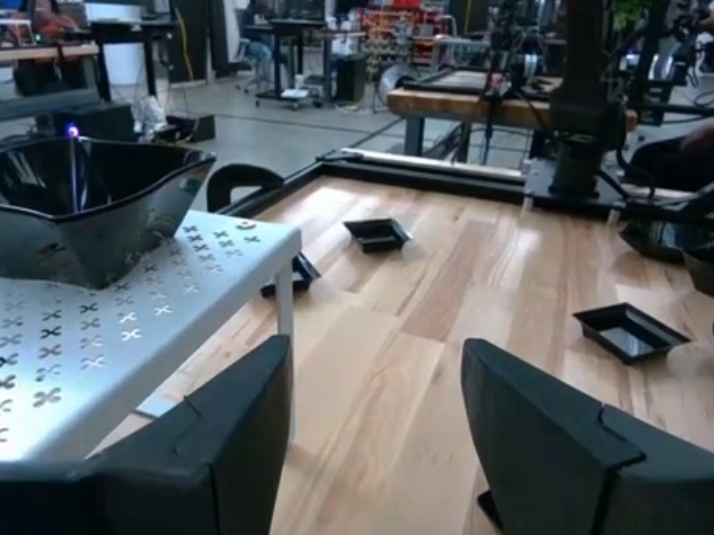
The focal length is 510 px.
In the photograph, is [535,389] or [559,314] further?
[559,314]

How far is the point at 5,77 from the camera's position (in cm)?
317.3

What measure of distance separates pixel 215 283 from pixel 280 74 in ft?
14.49

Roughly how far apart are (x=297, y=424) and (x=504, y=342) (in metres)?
0.17

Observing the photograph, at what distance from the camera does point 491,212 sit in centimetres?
60.4

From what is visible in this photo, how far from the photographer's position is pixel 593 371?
349mm

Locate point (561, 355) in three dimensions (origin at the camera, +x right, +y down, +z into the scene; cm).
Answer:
(14.5, 6.3, 36.4)

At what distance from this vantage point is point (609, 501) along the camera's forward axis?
61 mm

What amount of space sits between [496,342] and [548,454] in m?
0.31

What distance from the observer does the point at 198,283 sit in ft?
0.63

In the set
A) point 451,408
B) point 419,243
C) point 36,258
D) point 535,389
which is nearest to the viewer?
point 535,389

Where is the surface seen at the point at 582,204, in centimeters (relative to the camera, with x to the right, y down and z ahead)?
(28.0, -7.8, 63.8)

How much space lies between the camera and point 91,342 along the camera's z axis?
15.6cm

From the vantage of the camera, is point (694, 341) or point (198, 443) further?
point (694, 341)

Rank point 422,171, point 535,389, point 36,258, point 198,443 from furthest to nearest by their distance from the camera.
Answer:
point 422,171 → point 36,258 → point 535,389 → point 198,443

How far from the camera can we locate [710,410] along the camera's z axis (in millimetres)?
318

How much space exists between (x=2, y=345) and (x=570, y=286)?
0.42 metres

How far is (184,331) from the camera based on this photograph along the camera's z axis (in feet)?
0.55

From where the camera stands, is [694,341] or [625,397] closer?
[625,397]

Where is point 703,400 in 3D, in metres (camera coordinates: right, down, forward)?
(0.220, 0.085, 0.325)

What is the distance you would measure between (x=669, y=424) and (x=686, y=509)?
1.008 feet

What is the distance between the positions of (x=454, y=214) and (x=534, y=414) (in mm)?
533

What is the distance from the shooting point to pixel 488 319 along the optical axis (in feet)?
1.32
